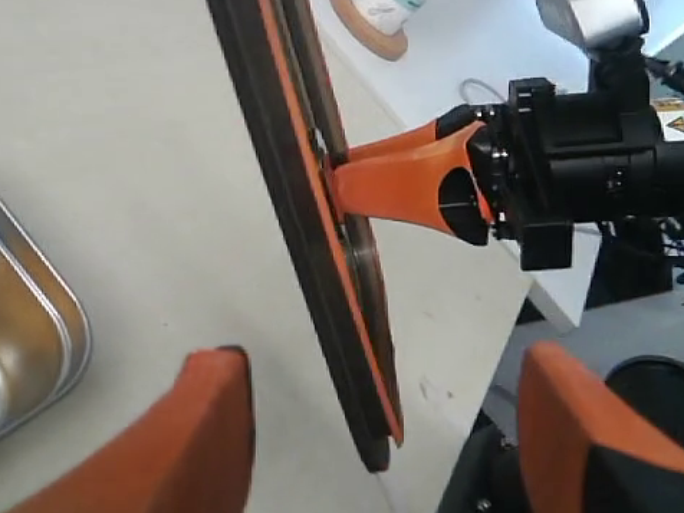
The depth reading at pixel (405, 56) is ninety-six centimetres.
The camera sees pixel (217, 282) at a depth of fifty centimetres.
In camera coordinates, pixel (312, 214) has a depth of nineteen centimetres.
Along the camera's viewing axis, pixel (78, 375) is thirty-two centimetres out.
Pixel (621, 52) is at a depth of twenty-seven centimetres.
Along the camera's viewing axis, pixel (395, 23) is eighty-nine centimetres out.
